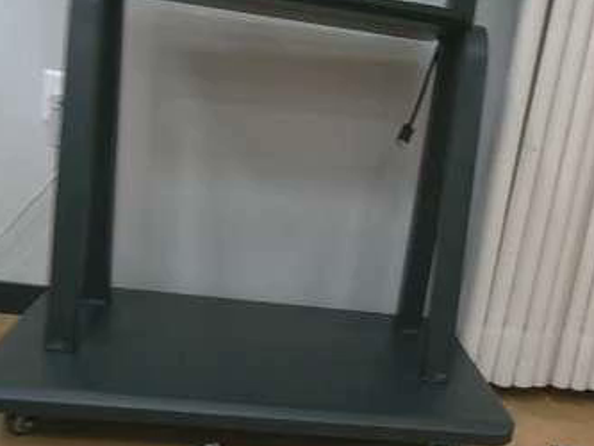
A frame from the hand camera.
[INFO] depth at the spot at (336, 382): 36.9 inches
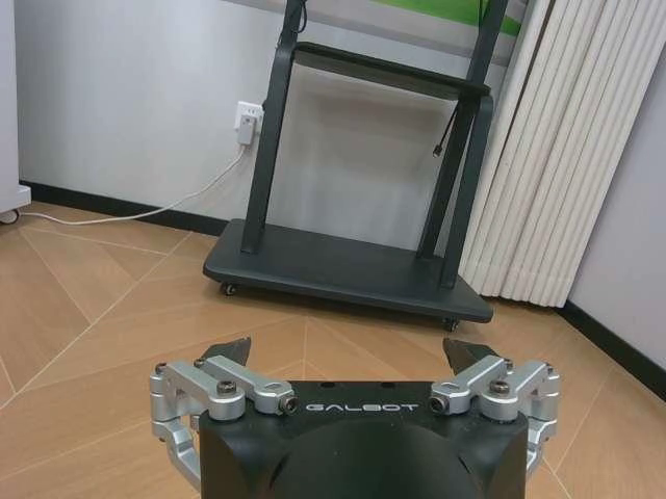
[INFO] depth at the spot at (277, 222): 52.2 inches
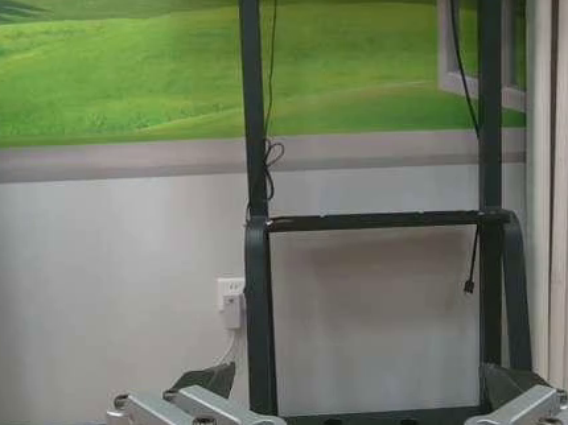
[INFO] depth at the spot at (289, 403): 50.5 inches
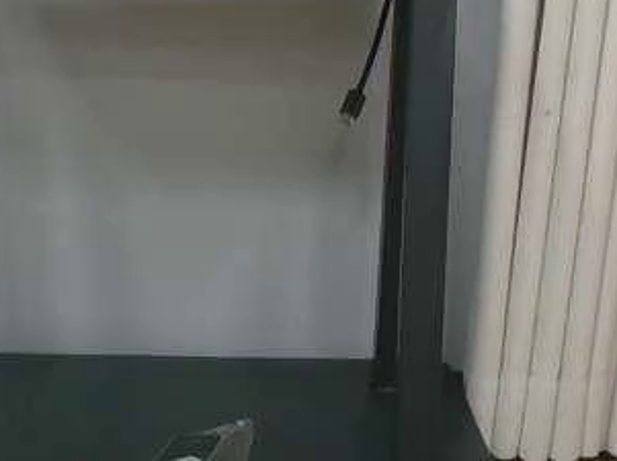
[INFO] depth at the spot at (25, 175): 39.2 inches
